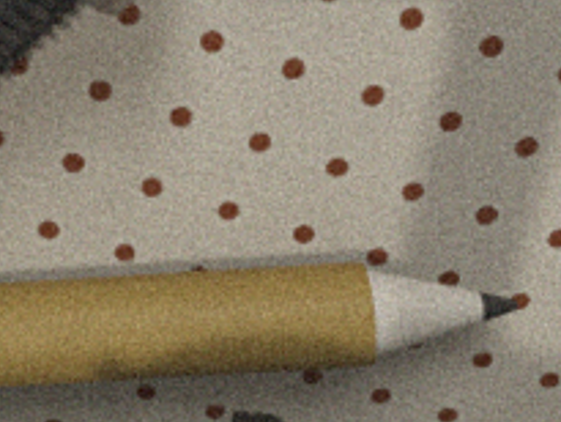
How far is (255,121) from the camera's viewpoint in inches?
4.79

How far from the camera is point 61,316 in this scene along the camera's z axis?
120 mm

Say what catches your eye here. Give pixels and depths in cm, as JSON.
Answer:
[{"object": "marker", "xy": [91, 330], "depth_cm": 12.0}]

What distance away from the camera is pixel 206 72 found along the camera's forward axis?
0.385 feet

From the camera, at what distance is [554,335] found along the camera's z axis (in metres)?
0.144

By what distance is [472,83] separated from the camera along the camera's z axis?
123 mm

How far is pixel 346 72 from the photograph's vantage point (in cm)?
12.0

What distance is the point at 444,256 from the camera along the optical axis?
0.135m
